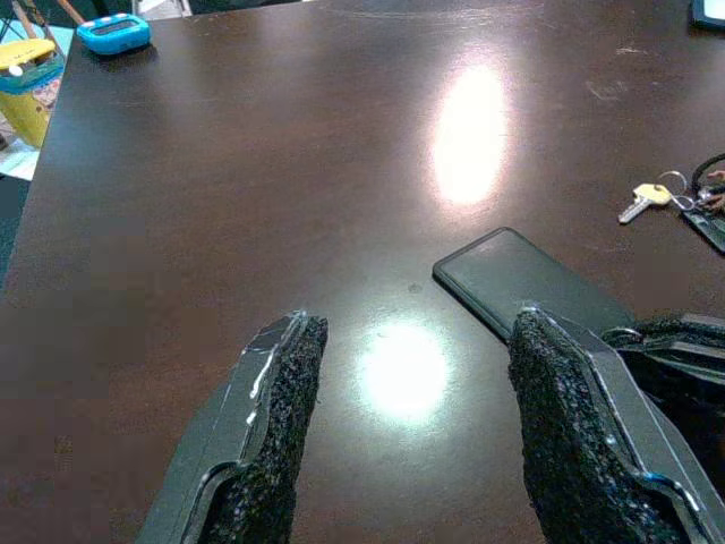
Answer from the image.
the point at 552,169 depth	12.8 inches
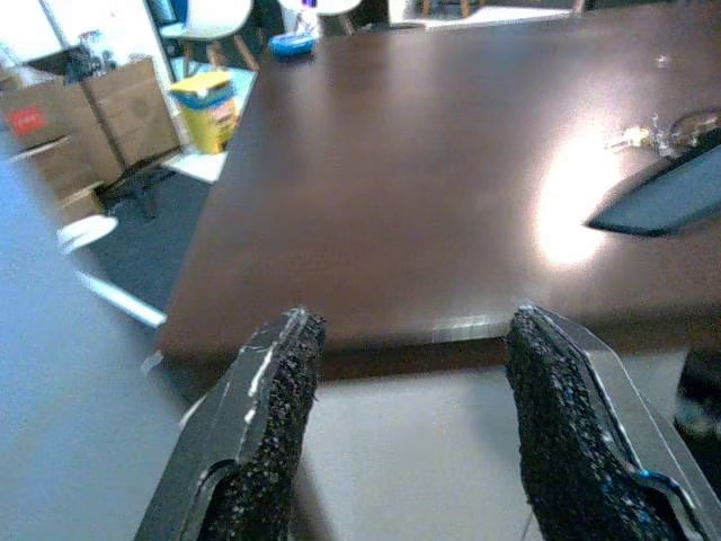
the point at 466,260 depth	11.9 inches
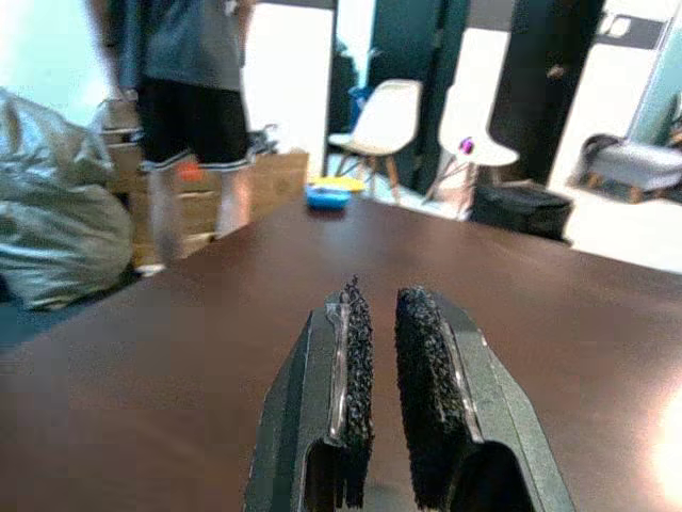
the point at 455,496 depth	2.8 inches
